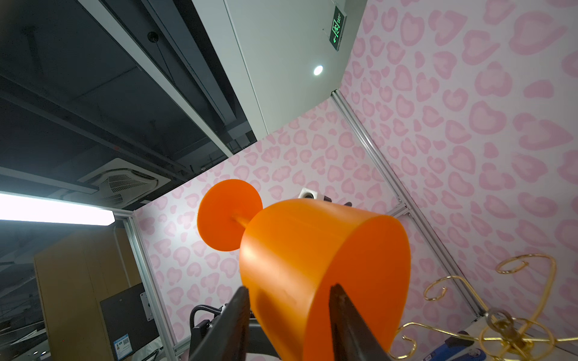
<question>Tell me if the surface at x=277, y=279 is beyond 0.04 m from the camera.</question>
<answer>yep</answer>
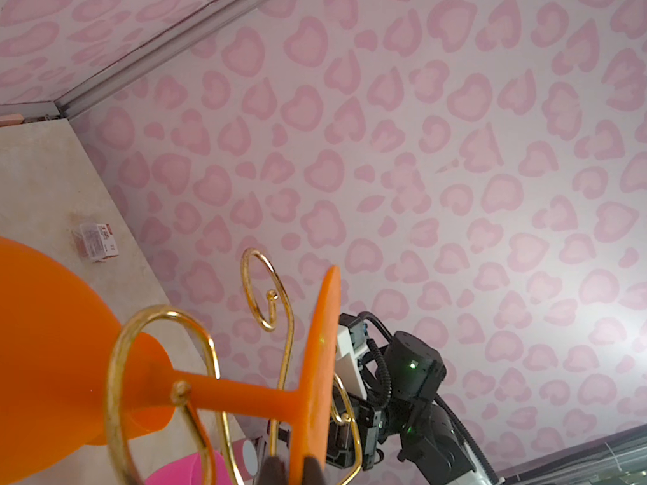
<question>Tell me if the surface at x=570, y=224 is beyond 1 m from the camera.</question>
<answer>nope</answer>
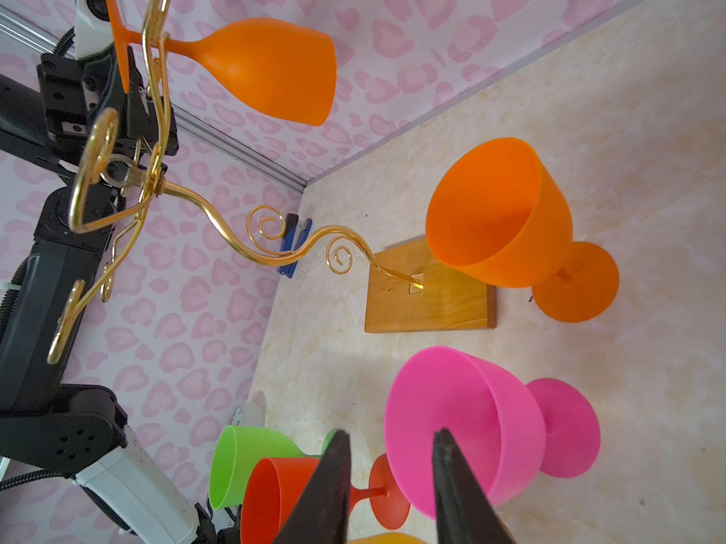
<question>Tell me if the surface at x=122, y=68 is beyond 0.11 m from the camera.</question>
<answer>yep</answer>
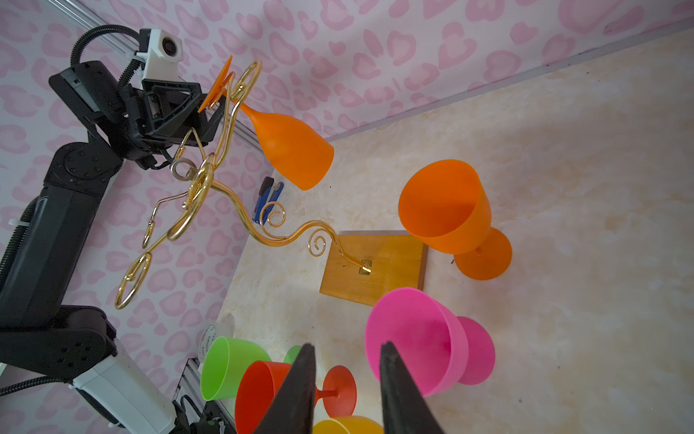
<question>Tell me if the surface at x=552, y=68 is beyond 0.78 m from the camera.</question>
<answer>nope</answer>
